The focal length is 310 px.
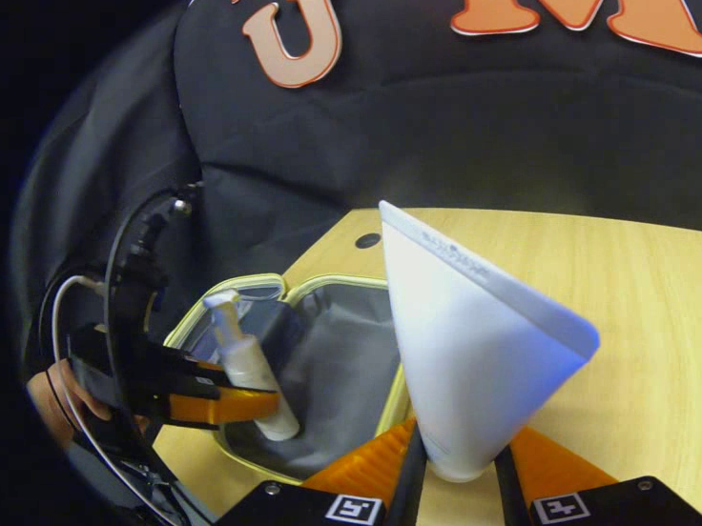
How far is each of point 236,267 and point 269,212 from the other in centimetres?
26.4

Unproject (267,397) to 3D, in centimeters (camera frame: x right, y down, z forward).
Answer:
(-9.7, 14.9, 28.0)

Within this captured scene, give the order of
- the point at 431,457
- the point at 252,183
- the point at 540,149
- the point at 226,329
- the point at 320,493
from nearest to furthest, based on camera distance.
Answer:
the point at 320,493, the point at 431,457, the point at 226,329, the point at 540,149, the point at 252,183

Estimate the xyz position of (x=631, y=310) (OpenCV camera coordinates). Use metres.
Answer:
(0.351, 0.064, 0.262)

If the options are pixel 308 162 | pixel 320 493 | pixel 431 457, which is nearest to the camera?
pixel 320 493

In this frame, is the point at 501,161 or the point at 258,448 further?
the point at 501,161

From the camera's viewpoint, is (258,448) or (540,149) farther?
(540,149)

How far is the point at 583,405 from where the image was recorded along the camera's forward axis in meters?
0.211

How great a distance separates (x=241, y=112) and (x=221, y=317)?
596 millimetres

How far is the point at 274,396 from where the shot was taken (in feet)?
0.946

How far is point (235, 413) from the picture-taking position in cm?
24.1

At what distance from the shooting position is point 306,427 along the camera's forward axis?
324mm

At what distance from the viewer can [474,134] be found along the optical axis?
427mm

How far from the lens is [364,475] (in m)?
0.084

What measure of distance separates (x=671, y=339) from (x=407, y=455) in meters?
0.369

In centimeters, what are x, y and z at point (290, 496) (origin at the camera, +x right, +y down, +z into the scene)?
(-2.7, 7.7, 6.6)

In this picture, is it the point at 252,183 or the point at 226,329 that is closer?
the point at 226,329

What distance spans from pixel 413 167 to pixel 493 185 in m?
0.156

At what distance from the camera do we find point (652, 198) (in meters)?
0.306

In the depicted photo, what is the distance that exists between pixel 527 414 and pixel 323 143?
639mm

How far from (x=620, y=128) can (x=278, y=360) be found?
0.611 m

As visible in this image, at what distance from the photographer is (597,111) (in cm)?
27.2

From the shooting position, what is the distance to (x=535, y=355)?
6.9 centimetres
